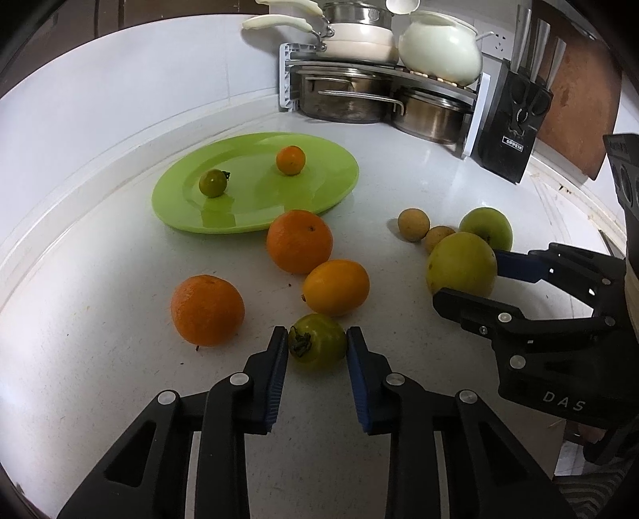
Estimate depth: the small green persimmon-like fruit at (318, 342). 10.7 centimetres
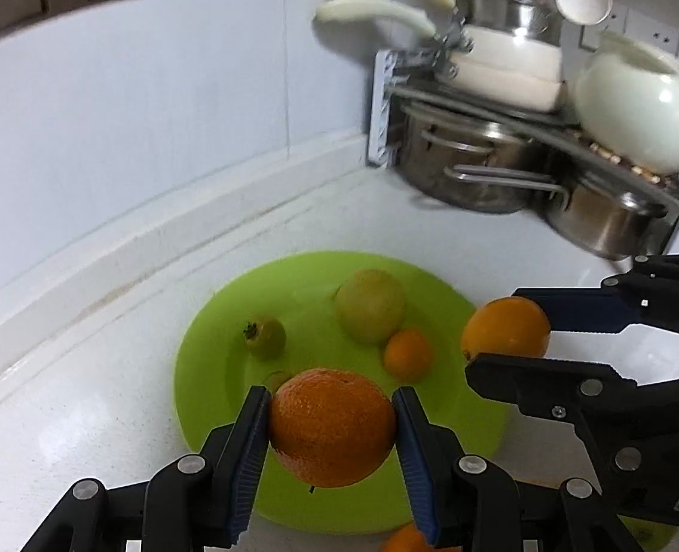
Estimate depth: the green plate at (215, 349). 23.3 centimetres
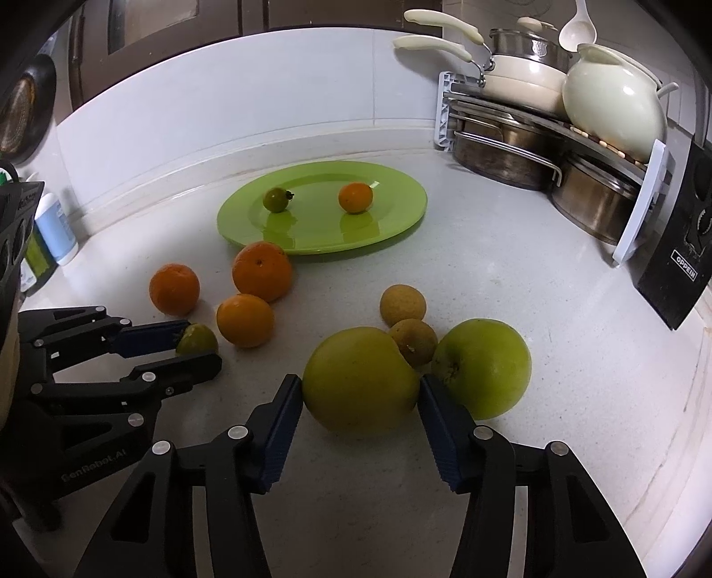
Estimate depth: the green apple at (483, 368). 10.2 centimetres
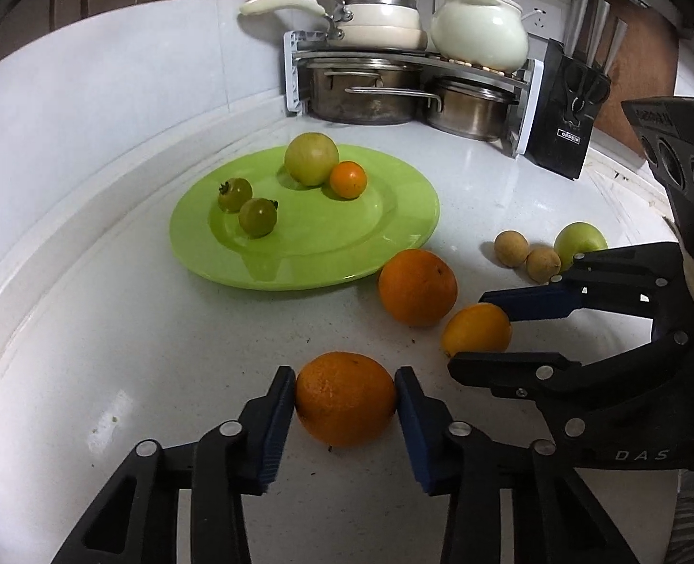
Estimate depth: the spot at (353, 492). 9.9 centimetres
